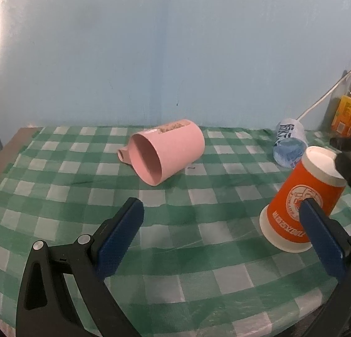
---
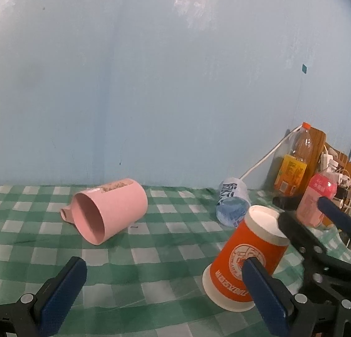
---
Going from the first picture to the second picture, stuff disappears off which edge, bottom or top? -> bottom
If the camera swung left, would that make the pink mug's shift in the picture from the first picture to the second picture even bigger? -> no
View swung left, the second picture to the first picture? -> yes
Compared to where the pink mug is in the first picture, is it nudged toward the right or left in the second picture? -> left
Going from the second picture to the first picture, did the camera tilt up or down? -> down
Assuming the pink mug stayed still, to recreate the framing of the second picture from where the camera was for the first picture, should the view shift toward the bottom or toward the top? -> toward the top
